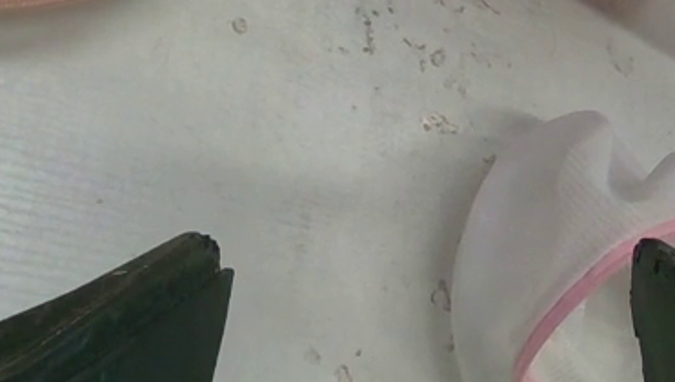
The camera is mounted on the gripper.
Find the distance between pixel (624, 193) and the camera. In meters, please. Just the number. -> 0.254
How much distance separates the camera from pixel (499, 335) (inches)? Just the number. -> 10.7
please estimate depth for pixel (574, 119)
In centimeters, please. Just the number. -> 31.6
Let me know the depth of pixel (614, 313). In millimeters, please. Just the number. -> 333
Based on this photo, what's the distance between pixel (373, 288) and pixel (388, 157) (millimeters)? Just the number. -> 57
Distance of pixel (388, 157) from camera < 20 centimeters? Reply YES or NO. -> NO.
